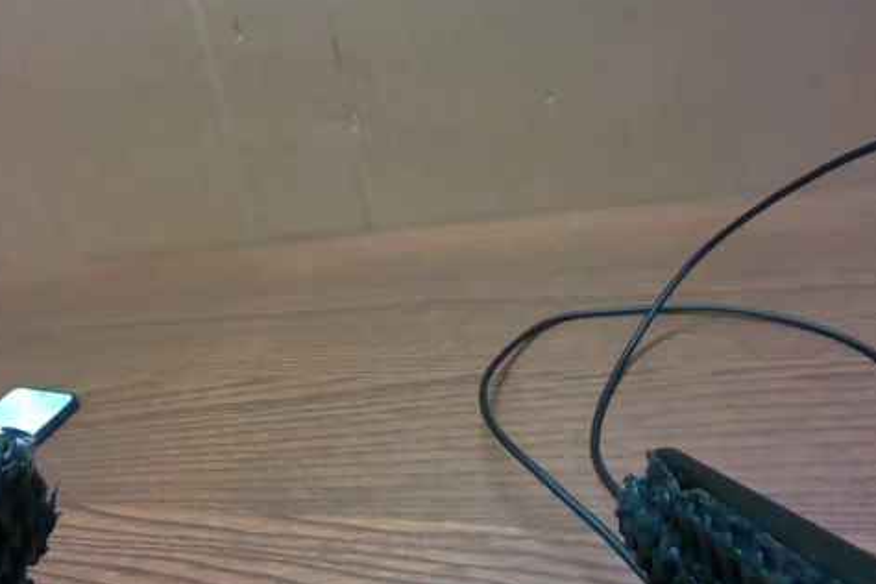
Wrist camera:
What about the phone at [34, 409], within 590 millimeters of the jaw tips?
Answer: Yes
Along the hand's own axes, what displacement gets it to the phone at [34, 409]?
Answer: Left 245 millimeters / down 225 millimeters / forward 293 millimeters
